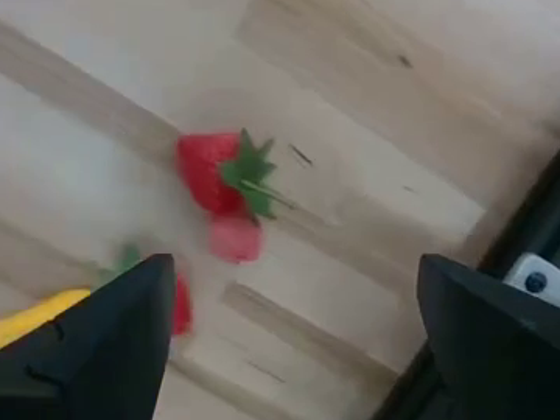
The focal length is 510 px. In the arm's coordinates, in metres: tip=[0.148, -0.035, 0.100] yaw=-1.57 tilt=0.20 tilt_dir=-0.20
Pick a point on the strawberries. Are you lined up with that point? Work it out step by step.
Strawberries: at (223, 178)
Where the gripper would land: (276, 189)
Error right in the image ≈ -0.023 m
Error up in the image ≈ 0.008 m
Image right, in the arm's axes = (cos(yaw), sin(yaw)) = (cos(-1.57), sin(-1.57)) = (0.001, -1.000)
Image up, in the arm's axes = (-sin(yaw), cos(yaw)) = (1.000, 0.001)
Move = error right × image right + error up × image up = -0.023 × (0.001, -1.000) + 0.008 × (1.000, 0.001) = (0.008, 0.023) m
Target = tip + move = (0.148, -0.035) + (0.008, 0.023) = (0.156, -0.012) m
Length of the move = √(0.008² + 0.023²) = 0.024 m
Lined up (within 0.02 m)? 0.024 ≥ 0.02, so no
